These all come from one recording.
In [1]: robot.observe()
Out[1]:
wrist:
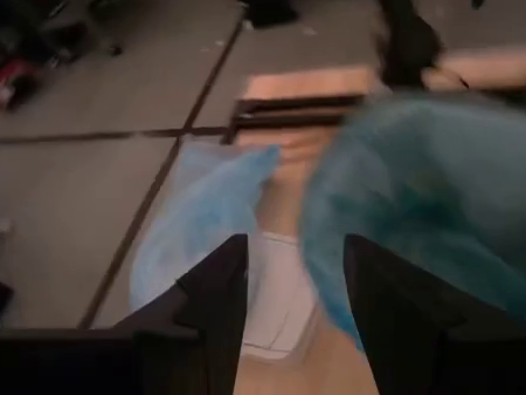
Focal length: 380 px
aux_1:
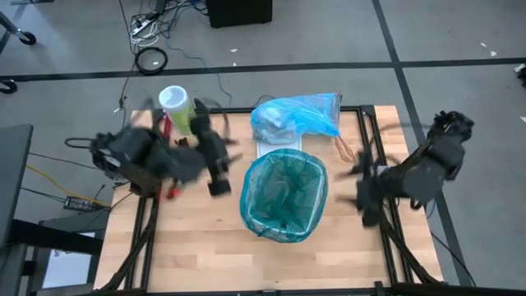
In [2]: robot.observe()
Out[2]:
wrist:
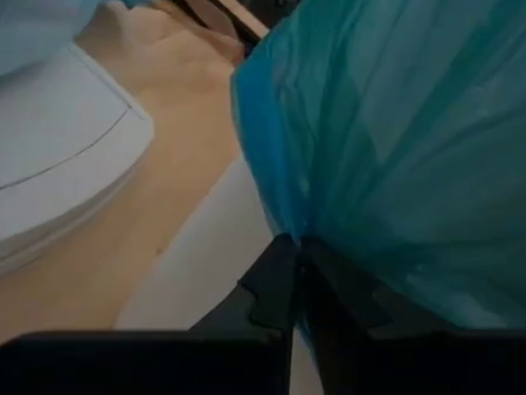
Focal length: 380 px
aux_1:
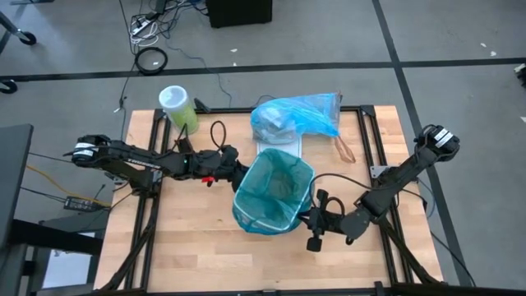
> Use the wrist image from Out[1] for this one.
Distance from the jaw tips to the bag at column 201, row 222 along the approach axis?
roughly 15.6 inches
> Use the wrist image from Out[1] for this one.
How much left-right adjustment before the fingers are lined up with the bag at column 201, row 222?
left 4.0 inches
